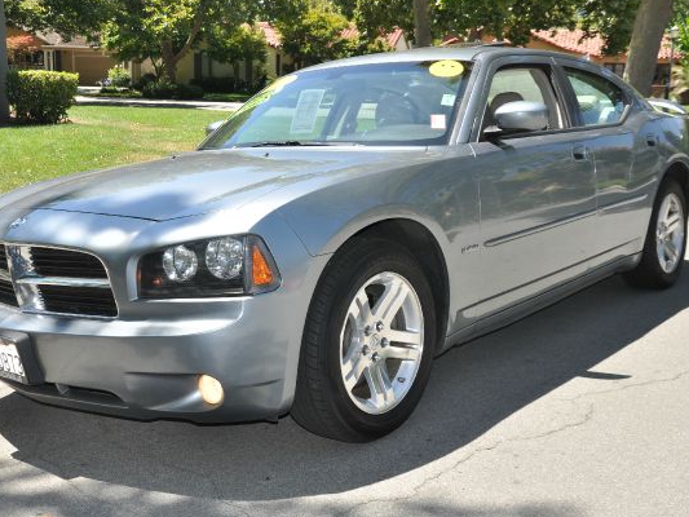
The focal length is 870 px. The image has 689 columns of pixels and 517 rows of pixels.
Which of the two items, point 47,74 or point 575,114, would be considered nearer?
point 575,114

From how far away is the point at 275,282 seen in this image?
3251 mm

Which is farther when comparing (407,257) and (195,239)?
(407,257)

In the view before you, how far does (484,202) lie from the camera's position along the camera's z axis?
429cm

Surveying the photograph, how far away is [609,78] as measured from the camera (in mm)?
6052

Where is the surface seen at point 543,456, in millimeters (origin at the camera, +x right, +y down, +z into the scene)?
(841, 839, 3713)

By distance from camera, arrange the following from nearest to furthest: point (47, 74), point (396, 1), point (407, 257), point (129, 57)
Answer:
point (407, 257) < point (47, 74) < point (396, 1) < point (129, 57)

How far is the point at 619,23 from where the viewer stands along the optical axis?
40535 mm

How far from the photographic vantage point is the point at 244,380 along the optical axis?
3.22m

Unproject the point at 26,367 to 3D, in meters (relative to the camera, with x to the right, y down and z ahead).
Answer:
(-1.25, 0.43, 3.40)

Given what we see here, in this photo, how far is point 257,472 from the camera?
3597 millimetres

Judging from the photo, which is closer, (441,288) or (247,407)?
(247,407)

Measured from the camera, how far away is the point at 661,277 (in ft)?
20.9

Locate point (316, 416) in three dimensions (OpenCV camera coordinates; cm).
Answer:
(-12, 64, 356)

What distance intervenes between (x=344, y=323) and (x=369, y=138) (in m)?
1.32

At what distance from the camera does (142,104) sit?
1365 inches

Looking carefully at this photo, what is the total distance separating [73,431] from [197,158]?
4.95ft

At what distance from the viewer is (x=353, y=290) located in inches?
140

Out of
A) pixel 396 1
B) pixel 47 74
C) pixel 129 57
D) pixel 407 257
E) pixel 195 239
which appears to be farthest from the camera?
pixel 129 57

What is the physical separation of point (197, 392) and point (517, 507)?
4.16ft

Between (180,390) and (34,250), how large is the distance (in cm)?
88

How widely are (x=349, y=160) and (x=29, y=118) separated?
55.3 feet

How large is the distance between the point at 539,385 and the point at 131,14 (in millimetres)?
39860
